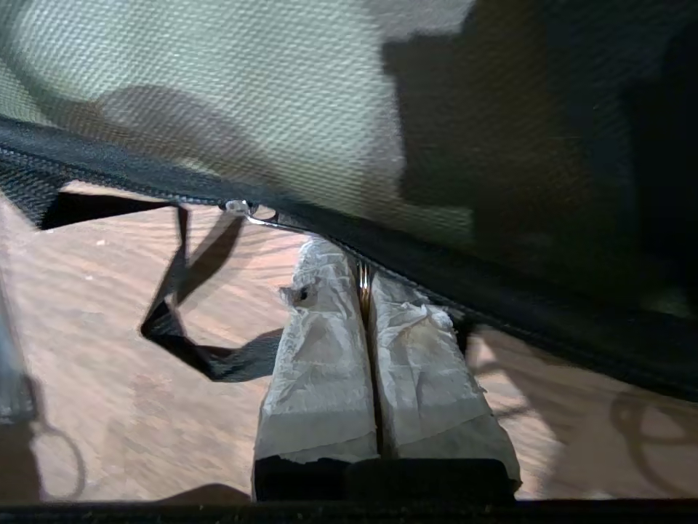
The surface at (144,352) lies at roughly 0.352 m from the camera.
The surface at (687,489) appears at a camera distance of 0.253 m.
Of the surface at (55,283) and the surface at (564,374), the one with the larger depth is the surface at (55,283).
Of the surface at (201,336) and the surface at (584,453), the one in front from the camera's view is the surface at (584,453).
